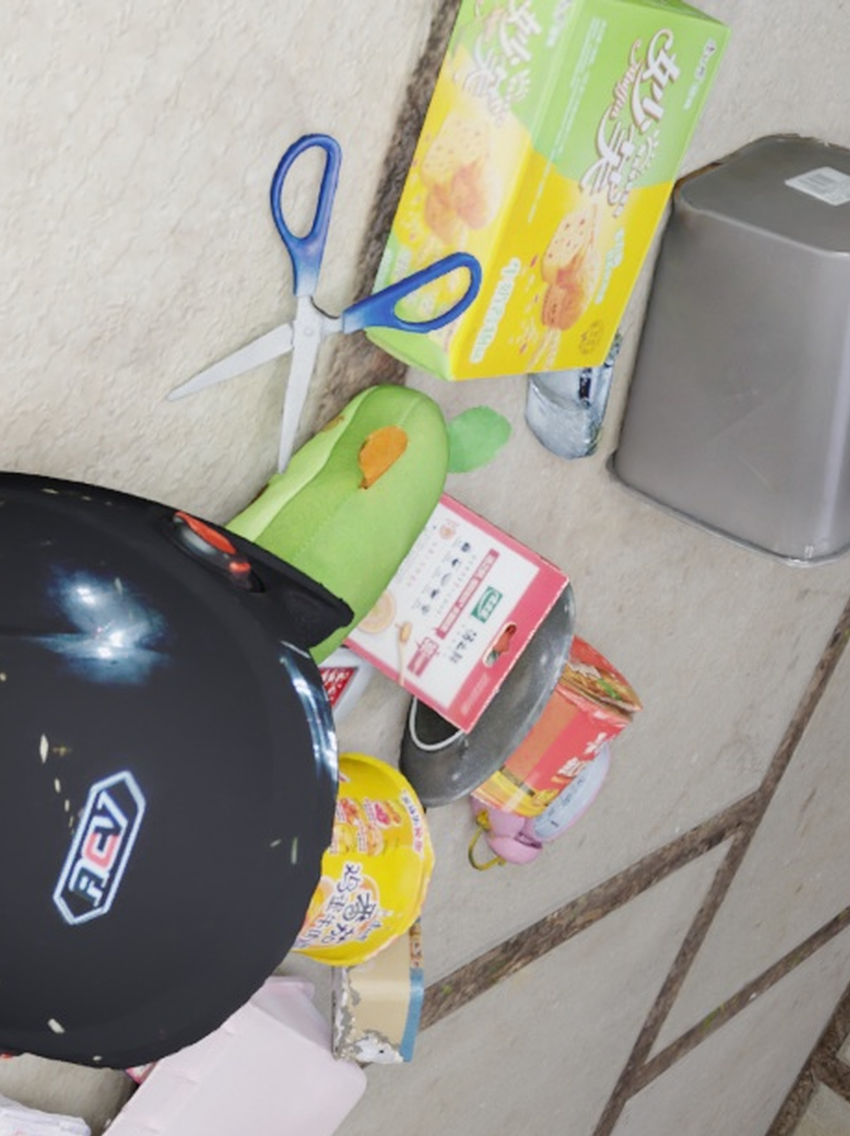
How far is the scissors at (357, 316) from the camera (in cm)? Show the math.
Opposite edges: (459, 253), (277, 469)
Actual size across the line of sight ~ 13.9 cm
Size in the image = sqrt((459 - 277)**2 + (469 - 253)**2) = 282 px
Focal length ~ 1700 px
Depth = focal length * actual size / size in the image = 1700 * 13.9 / 282 = 83.8 cm
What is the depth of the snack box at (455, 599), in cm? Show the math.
Opposite edges: (508, 534), (404, 689)
Actual size across the line of sight ~ 11.5 cm
Size in the image = sqrt((508 - 404)**2 + (689 - 534)**2) = 187 px
Depth = focal length * actual size / size in the image = 1700 * 11.5 / 187 = 104.5 cm
